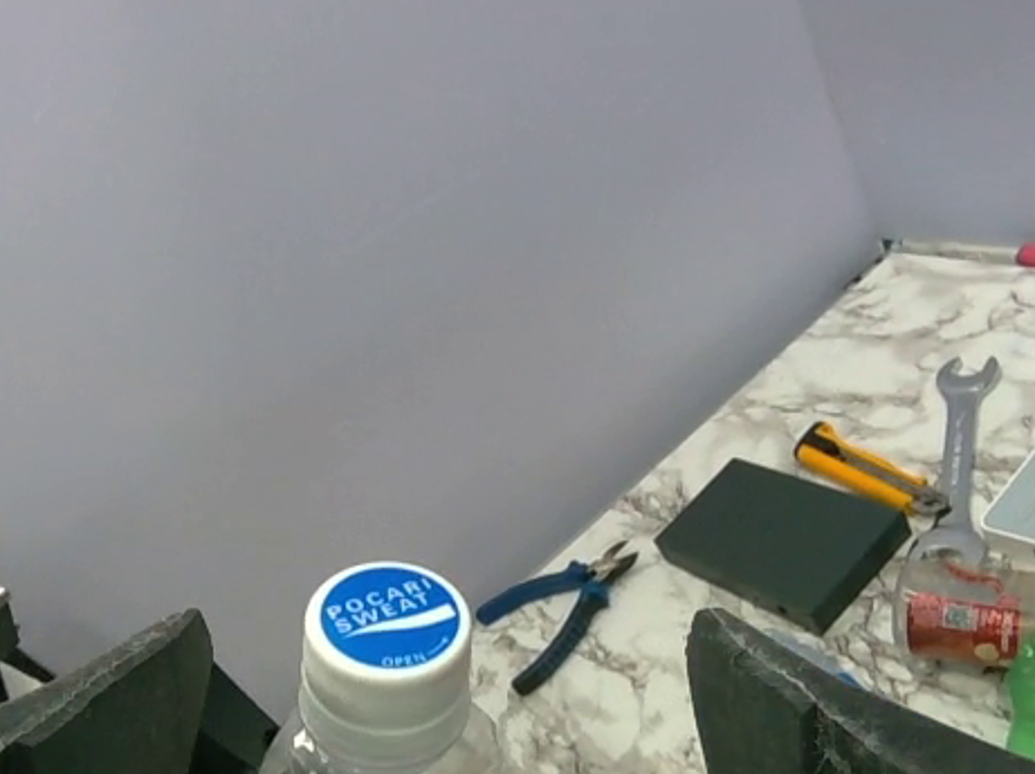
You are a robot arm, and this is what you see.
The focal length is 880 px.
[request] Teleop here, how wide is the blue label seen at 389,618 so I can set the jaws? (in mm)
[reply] 24
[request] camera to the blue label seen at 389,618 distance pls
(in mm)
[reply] 152
